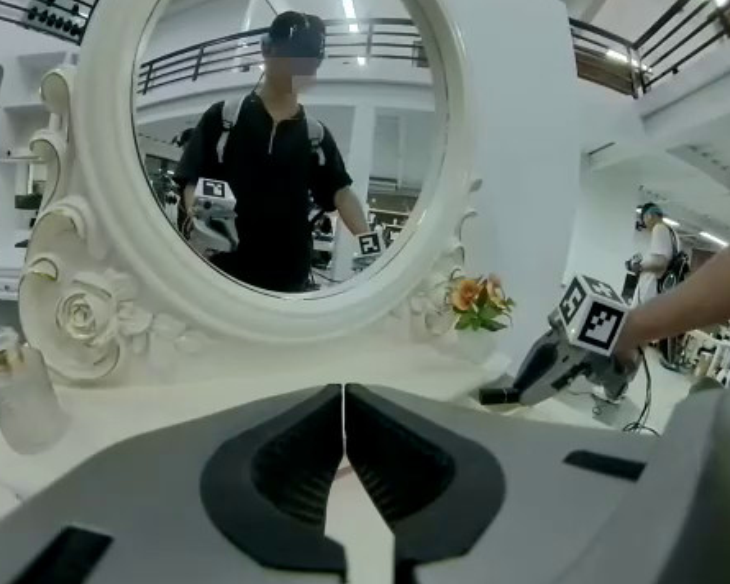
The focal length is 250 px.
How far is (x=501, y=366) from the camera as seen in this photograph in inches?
16.78

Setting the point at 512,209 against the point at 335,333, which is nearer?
the point at 335,333

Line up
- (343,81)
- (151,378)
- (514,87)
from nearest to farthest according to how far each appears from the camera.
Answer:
(151,378) < (514,87) < (343,81)

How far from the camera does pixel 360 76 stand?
2286mm

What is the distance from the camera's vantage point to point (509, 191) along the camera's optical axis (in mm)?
484

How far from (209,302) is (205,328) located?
0.04 meters

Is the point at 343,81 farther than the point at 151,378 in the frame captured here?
Yes

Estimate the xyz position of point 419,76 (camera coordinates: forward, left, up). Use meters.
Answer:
(2.284, -0.699, 2.511)

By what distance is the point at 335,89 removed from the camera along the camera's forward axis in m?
2.32

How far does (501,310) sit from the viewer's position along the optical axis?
1.252 feet

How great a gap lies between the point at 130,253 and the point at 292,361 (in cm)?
23.1

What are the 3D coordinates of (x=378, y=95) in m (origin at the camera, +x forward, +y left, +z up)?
(2.364, -0.197, 2.255)

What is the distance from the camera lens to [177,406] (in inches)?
8.37

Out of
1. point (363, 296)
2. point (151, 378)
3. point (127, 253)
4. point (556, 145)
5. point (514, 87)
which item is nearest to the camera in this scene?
point (127, 253)

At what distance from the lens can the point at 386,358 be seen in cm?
40.1

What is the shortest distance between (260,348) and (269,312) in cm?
5.2

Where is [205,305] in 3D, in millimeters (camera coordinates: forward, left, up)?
(222, 160, -17)

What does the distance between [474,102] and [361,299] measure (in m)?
0.39

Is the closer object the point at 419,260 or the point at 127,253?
the point at 127,253

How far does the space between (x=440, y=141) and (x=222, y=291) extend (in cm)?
42.3

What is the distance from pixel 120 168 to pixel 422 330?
477mm

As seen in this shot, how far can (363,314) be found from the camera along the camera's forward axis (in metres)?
0.34

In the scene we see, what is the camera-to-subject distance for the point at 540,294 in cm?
66.5
